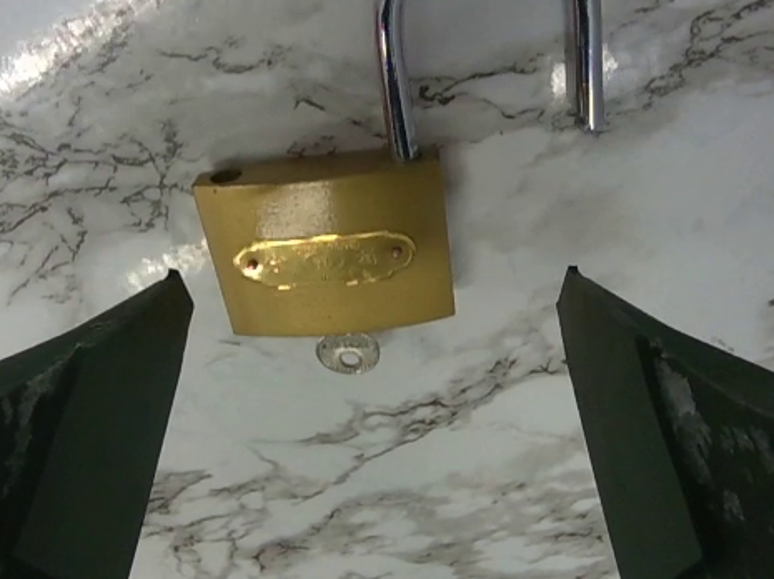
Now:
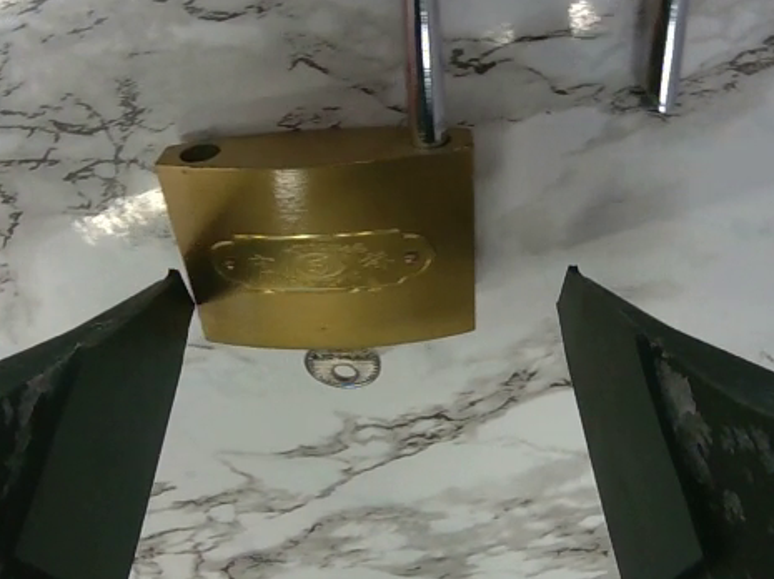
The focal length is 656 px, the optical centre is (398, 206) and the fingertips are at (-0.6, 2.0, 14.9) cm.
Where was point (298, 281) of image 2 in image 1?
[307, 277]
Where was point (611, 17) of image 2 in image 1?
[543, 55]
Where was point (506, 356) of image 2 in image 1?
[489, 346]
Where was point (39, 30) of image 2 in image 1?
[103, 86]
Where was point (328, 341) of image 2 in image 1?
[333, 328]
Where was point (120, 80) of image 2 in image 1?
[164, 122]
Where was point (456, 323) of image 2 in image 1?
[439, 308]
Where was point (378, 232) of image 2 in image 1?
[369, 233]
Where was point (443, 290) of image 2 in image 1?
[425, 279]
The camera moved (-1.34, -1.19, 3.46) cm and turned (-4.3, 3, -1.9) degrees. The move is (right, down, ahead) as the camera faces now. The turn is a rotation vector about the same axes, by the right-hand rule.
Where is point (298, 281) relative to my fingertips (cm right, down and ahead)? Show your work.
Match in image 1: (307, 277)
Lens distortion: small
Corrected for the turn = (307, 277) rotated by (4.3, -3, 1.9) degrees = (271, 224)
Parallax in y = 224 - 281 = -57 px
Pixels from centre = 224 - 206 = 18 px
Depth = (focal length * move down - pixels from centre * move ahead) / parallax = (656 * (-1.19) - 18 * 3.46) / (-57) = (-780.64 - 62.28) / (-57) = -842.92 / (-57) = 14.8 cm
Right of the camera = (x - centre x) * depth / focal length = (298 - 398) * 14.8 / 656 = -2.3 cm
Down from the camera = (y - centre y) * depth / focal length = (281 - 206) * 14.8 / 656 = 1.7 cm
Offset = (right, down, depth) - fingertips = (-2.3, 1.7, 14.8) - (-0.6, 2.0, 14.9) = (-1.7, -0.3, -0.1) cm
Between the fingers? yes
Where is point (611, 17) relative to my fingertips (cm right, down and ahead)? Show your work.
Match in image 1: (543, 55)
Lens distortion: small
Corrected for the turn = (543, 55) rotated by (4.3, -3, 1.9) degrees = (516, 8)
Parallax in x = 516 - 611 = -95 px
Pixels from centre = 516 - 398 = 118 px
Depth = (focal length * move right - pixels from centre * move ahead) / parallax = (656 * (-1.34) - 118 * 3.46) / (-95) = (-879.04 - 408.28) / (-95) = -1287.32 / (-95) = 13.6 cm
Right of the camera = (x - centre x) * depth / focal length = (611 - 398) * 13.6 / 656 = 4.4 cm
Down from the camera = (y - centre y) * depth / focal length = (17 - 206) * 13.6 / 656 = -3.9 cm
Offset = (right, down, depth) - fingertips = (4.4, -3.9, 13.6) - (-0.6, 2.0, 14.9) = (5.0, -5.9, -1.3) cm
Between the fingers? no
